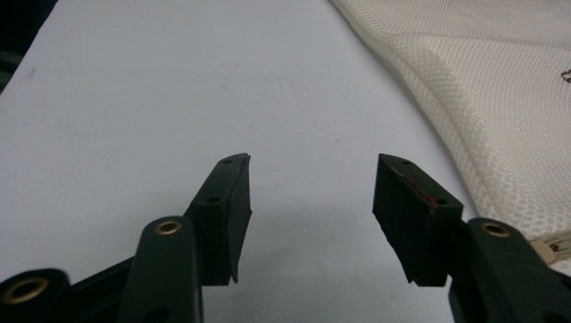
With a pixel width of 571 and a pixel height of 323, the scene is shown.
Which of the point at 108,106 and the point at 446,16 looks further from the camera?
the point at 446,16

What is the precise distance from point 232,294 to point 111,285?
0.200ft

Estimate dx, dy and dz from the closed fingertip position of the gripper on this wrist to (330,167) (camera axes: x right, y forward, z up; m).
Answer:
(0.015, 0.048, 0.004)

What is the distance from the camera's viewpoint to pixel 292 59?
218 millimetres

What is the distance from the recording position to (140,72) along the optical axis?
0.191m

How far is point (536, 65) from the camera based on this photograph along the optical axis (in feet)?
0.787

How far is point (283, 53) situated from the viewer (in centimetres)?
22.1

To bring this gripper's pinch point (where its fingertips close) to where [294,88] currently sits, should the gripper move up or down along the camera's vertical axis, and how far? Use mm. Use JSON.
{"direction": "up", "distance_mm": 57}

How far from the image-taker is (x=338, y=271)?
0.128m

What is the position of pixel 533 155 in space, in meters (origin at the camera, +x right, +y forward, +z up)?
(0.159, 0.186, 0.004)

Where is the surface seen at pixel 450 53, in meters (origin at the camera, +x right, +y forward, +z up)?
(0.123, 0.217, 0.081)

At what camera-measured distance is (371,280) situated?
0.127 metres

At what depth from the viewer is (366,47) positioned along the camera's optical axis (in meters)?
0.246

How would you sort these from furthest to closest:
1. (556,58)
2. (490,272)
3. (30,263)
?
(556,58), (30,263), (490,272)

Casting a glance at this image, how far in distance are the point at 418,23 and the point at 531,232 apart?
0.222 meters

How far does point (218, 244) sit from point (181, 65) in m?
0.163

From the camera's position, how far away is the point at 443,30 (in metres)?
0.286

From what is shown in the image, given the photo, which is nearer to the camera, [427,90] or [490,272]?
[490,272]

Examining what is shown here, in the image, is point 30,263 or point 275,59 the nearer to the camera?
point 30,263

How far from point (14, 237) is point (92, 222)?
0.093 feet

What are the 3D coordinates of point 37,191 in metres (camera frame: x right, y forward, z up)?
(-0.115, 0.134, -0.014)

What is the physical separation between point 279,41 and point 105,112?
135mm

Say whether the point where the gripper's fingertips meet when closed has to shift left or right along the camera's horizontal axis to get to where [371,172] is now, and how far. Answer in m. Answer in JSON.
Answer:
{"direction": "right", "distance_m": 0.038}

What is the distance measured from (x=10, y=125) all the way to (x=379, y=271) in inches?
7.83

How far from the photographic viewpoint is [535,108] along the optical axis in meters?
0.217

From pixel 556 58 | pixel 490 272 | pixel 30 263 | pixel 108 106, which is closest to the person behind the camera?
pixel 490 272

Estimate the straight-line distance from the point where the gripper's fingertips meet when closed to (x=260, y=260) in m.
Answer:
0.043
